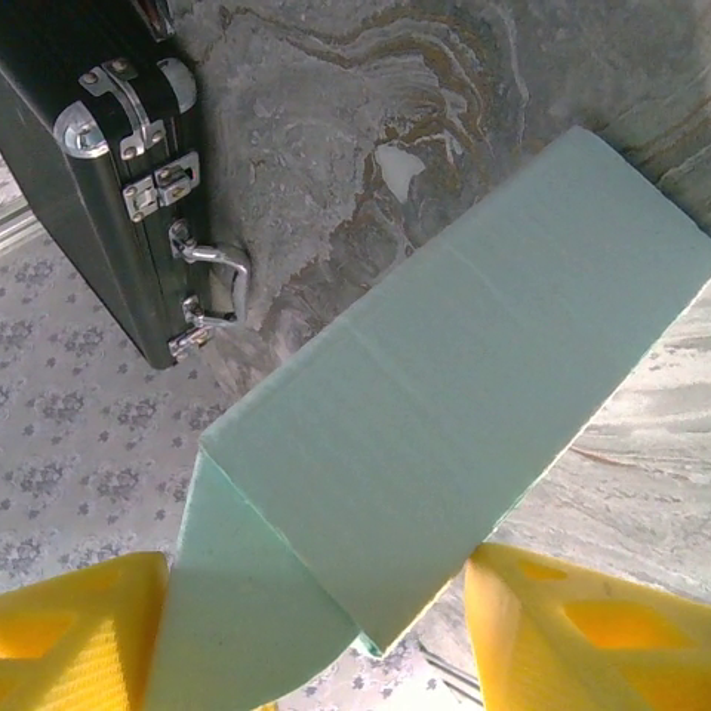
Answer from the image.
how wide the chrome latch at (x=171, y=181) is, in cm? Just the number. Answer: 1.6
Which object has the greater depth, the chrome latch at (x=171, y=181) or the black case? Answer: chrome latch
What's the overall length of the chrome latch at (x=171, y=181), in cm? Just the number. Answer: 4.0
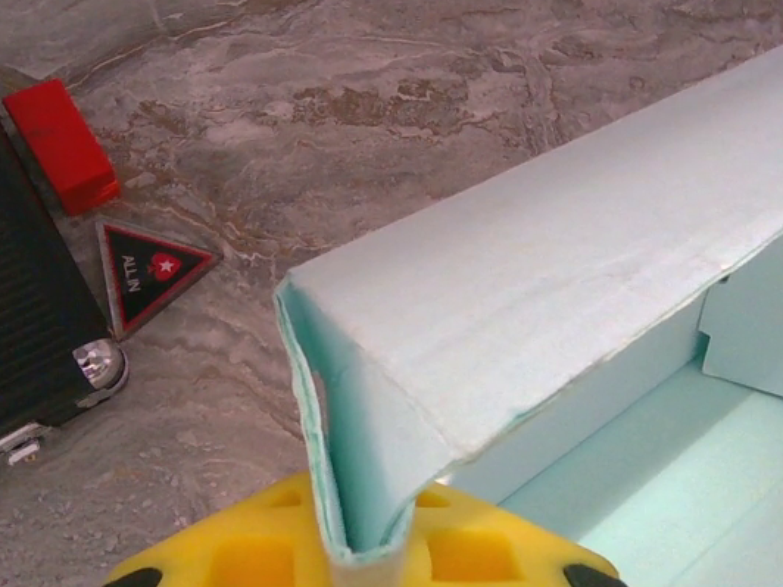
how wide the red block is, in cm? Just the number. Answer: 2.8
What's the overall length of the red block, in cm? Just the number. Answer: 6.5
